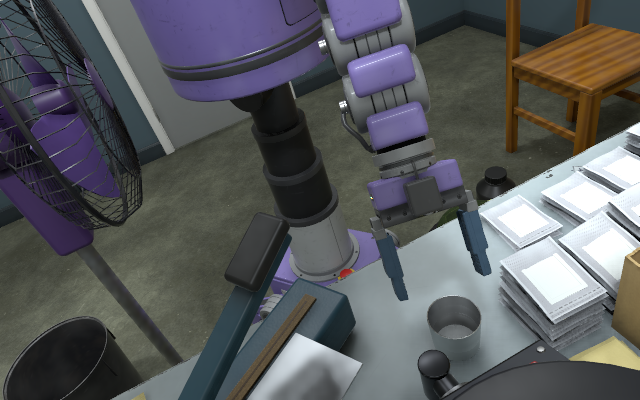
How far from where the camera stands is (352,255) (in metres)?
1.202

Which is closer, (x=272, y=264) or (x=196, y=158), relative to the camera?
(x=272, y=264)

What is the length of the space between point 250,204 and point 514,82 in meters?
1.275

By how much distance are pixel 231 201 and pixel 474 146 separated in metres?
1.197

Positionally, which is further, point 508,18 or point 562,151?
point 562,151

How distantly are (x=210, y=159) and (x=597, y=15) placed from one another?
2.171m

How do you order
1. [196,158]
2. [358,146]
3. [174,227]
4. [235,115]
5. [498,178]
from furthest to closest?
[235,115], [196,158], [358,146], [174,227], [498,178]

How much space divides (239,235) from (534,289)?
163.4 cm

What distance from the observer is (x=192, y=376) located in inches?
17.88

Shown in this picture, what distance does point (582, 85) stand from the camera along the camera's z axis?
1477mm

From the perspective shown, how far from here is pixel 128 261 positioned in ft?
6.873

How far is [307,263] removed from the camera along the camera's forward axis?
3.806 feet

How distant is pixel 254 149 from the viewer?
8.538 ft

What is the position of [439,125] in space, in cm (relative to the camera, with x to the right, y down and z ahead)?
(61.0, -38.0, 231.6)

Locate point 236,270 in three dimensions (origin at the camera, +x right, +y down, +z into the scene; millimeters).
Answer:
(-87, 73, 470)

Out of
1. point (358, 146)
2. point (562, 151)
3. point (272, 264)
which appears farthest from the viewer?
point (358, 146)

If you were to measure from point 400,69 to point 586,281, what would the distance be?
0.322m

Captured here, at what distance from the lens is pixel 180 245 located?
208.9cm

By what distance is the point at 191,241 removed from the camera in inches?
82.35

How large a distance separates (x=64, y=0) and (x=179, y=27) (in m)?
1.990

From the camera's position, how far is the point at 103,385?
1.267 metres

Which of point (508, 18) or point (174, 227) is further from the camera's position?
point (174, 227)

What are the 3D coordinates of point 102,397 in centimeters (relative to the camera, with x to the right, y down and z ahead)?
(-61.0, 55.3, 127.1)
